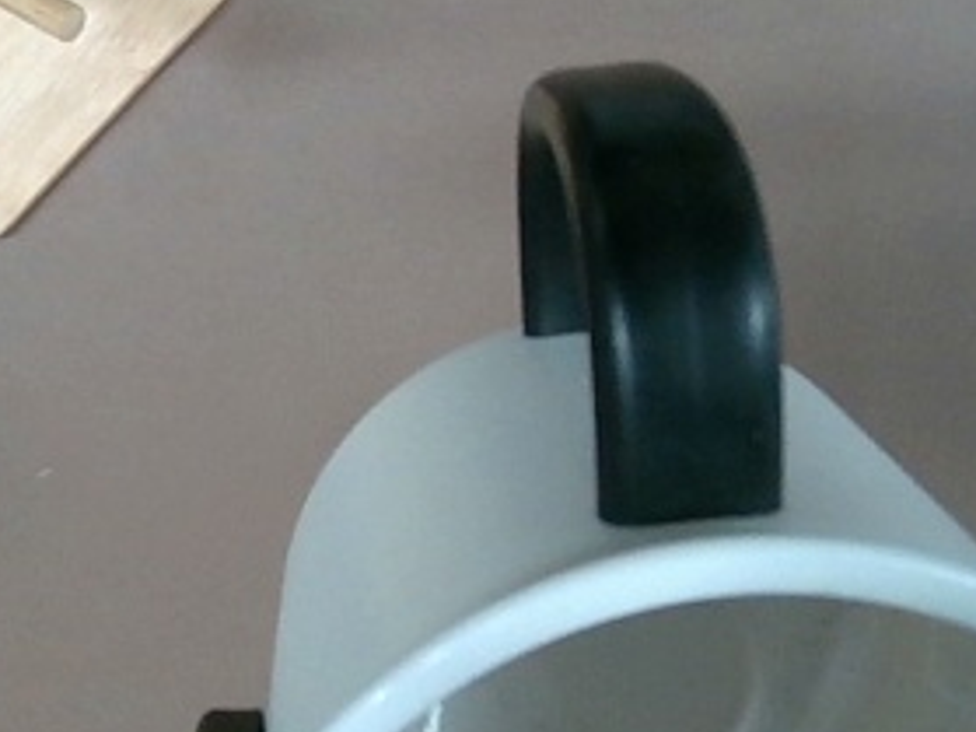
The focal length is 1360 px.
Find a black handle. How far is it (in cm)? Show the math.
Location: (641, 211)
Opposite edges: (629, 63), (669, 520)
Apparent span = sqrt((669 - 629)**2 + (520 - 63)**2) = 459 px
True span ~ 4.3 cm
Distance from the camera = focal length * true span / apparent span = 1360 * 4.3 / 459 = 12.7 cm
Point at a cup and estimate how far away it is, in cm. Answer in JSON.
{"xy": [627, 499], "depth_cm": 11.7}
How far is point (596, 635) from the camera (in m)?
0.196
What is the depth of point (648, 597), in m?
0.111
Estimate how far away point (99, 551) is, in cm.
52.4
